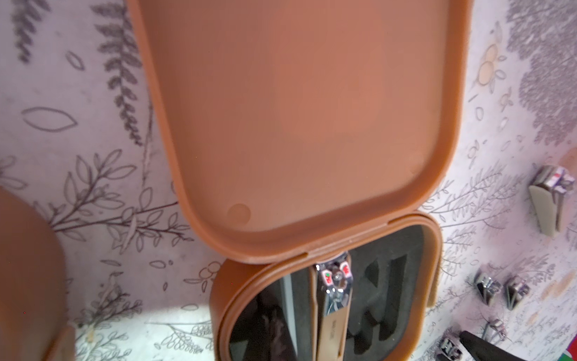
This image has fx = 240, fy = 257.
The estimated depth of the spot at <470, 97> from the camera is 115 millimetres.
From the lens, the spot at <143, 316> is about 81 millimetres away.
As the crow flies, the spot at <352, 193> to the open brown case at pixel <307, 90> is 38 millimetres.
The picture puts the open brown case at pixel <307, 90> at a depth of 71 millimetres.
